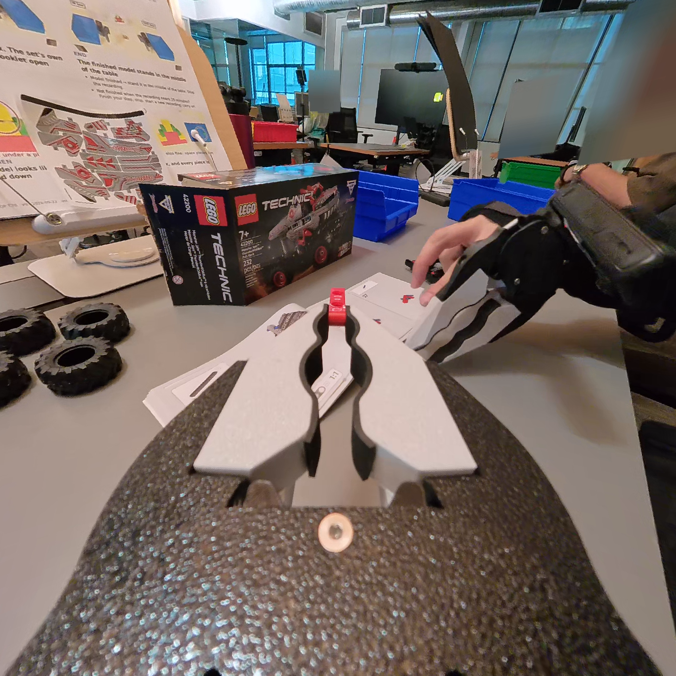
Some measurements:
Of the point at x=309, y=603 and the stand located at x=106, y=262, the more distant from the viewpoint is the stand located at x=106, y=262.
Of the Lego set box located at x=256, y=234 and the open instruction booklet located at x=387, y=298, the more distant from the viewpoint is the open instruction booklet.
Of the point at x=39, y=107 and the point at x=541, y=478, the more distant from the viewpoint is the point at x=39, y=107.
Of the point at x=640, y=396 and the point at x=7, y=33, the more distant from the viewpoint is the point at x=640, y=396.
Of the point at x=231, y=377 and the point at x=42, y=203, the more distant from the viewpoint is the point at x=42, y=203.
